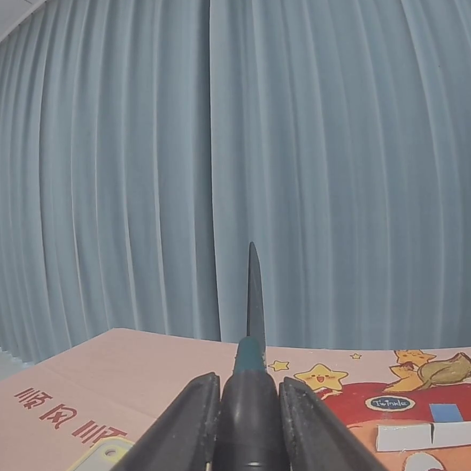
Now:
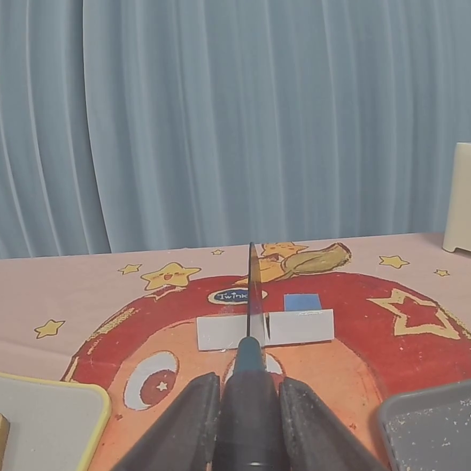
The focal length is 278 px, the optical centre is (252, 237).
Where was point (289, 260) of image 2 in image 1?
[423, 369]
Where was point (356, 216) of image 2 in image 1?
[457, 310]
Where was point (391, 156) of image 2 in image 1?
out of view
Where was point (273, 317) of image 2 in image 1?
[436, 427]
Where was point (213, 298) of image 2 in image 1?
[369, 404]
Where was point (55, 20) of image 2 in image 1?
[182, 111]
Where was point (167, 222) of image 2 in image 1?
[278, 308]
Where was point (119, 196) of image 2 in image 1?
[234, 278]
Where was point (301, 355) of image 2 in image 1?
[454, 455]
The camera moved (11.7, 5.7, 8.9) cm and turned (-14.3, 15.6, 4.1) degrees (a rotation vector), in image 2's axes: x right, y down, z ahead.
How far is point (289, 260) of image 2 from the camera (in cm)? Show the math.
Match in image 1: (423, 369)
Lens distortion: too large to triangulate
Estimated depth ≈ 39.8 cm
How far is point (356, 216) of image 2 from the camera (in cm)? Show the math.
Match in image 1: (457, 310)
Lens distortion: too large to triangulate
Estimated depth ≈ 94.8 cm
